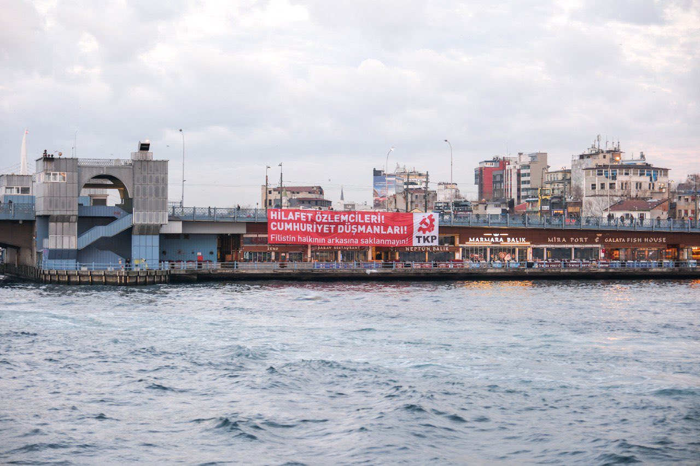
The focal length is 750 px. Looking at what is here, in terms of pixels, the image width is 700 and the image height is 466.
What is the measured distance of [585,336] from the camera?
158 ft

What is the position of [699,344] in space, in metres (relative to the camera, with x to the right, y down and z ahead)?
(20.88, 6.71, 45.03)

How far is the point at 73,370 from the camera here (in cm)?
3812

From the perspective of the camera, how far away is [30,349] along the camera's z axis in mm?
43469

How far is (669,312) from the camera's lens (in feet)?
199

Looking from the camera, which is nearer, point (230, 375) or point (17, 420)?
point (17, 420)

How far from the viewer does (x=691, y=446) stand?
26938 millimetres

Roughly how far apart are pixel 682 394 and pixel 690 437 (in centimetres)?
568

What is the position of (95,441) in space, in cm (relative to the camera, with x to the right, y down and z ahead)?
(-934, 764, 2762)

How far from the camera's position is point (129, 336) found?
47.3 meters

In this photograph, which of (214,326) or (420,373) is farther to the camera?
(214,326)

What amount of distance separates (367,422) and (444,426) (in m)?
2.99

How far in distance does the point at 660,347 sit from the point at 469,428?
20.4 meters

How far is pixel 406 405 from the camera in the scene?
103 feet

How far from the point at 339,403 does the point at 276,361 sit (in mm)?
8707

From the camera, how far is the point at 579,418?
30062mm

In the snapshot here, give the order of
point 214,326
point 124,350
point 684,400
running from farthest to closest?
1. point 214,326
2. point 124,350
3. point 684,400

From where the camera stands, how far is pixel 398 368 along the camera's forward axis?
125ft

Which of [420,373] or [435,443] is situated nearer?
[435,443]

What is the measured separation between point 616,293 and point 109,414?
60074 millimetres

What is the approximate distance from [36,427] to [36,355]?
45.2ft

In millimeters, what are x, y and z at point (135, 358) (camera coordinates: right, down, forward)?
(-11677, 6830, 41062)

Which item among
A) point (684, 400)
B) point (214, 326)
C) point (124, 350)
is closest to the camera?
point (684, 400)
